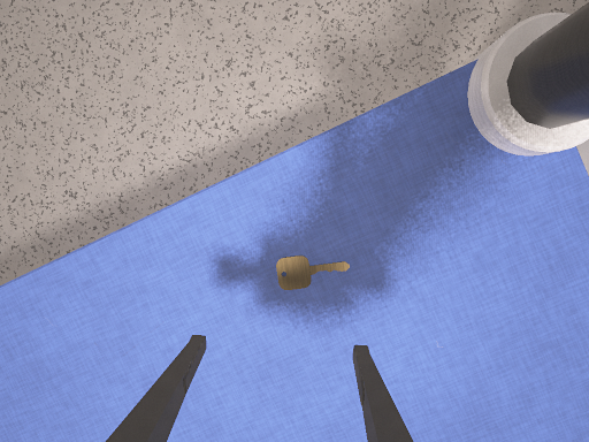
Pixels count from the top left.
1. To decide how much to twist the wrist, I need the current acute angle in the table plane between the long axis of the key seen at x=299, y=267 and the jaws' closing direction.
11°
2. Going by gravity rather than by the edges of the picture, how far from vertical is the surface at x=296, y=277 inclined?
90°
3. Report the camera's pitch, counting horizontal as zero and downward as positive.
86°
